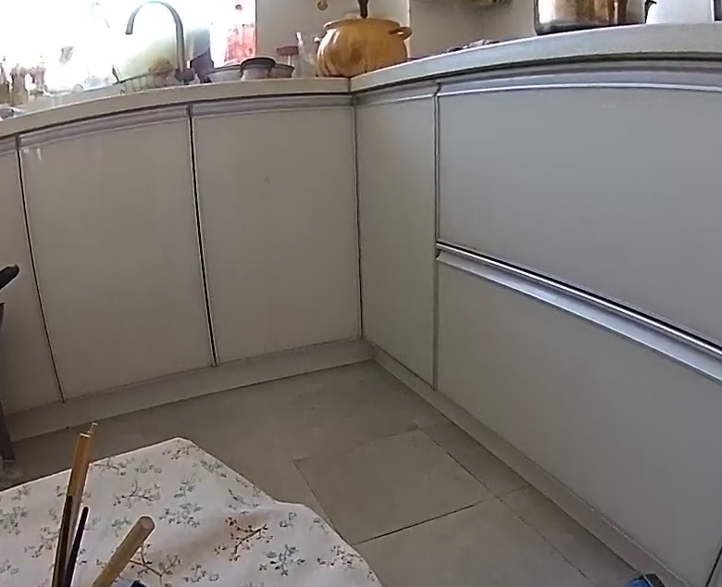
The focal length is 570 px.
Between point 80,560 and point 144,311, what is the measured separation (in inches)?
35.61

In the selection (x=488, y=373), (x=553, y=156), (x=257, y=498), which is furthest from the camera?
(x=488, y=373)

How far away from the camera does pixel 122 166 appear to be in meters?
1.209

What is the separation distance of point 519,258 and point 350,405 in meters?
0.625

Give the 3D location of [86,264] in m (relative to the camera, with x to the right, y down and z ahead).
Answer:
(-0.633, -0.095, 1.224)

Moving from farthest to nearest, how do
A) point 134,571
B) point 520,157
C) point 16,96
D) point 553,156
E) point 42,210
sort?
point 16,96 → point 42,210 → point 520,157 → point 553,156 → point 134,571

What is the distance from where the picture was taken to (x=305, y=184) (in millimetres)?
1397

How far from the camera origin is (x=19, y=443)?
121.3 centimetres

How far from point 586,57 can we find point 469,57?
10.17 inches

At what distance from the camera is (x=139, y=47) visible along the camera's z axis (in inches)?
58.60

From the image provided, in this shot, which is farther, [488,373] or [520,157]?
[488,373]

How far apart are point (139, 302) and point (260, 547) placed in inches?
36.94

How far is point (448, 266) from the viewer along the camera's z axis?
3.633 ft

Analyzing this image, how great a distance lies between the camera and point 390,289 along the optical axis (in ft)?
4.493

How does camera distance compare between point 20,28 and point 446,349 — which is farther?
point 20,28

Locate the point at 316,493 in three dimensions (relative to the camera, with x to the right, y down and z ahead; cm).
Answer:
(-8.6, 36.8, 101.6)

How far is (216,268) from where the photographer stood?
4.452ft

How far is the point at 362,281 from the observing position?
1.508m

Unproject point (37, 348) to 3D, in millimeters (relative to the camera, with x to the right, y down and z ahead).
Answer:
(-774, 92, 1210)

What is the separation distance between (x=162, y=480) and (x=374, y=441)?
0.655m

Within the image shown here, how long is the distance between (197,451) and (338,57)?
1024 millimetres

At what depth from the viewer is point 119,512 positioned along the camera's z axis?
0.543 meters
